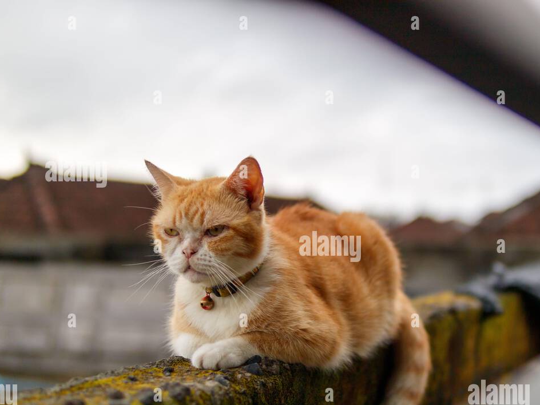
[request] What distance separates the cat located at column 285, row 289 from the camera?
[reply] About 911 millimeters.
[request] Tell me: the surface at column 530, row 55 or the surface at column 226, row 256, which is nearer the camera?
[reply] The surface at column 530, row 55.
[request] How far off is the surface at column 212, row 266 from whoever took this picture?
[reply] About 873 millimeters.
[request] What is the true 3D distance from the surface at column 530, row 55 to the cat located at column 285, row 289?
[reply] About 494 millimeters.
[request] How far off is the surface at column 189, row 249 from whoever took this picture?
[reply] About 873 millimeters.
